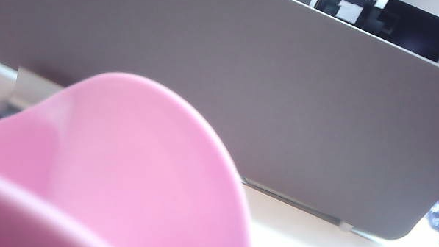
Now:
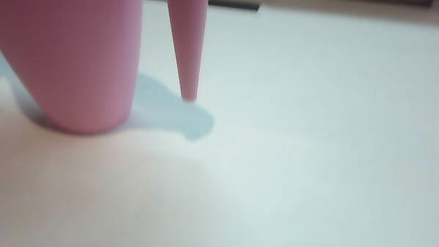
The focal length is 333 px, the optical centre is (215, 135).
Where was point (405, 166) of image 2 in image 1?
out of view
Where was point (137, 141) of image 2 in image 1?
out of view
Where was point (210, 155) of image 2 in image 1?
out of view
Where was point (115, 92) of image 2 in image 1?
out of view
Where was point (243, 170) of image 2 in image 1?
out of view
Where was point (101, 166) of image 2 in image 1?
out of view
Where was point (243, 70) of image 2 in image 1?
out of view
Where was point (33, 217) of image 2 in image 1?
out of view
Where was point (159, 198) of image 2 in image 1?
out of view
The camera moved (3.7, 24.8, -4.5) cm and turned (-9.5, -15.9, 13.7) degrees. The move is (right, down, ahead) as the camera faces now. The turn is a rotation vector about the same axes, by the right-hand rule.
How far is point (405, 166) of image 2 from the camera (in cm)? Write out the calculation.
In image 1: out of view, so can't triangulate
Depth by eye ≈ 29.8 cm
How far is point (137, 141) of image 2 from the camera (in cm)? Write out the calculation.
In image 1: out of view, so can't triangulate
Depth by eye ≈ 31.9 cm
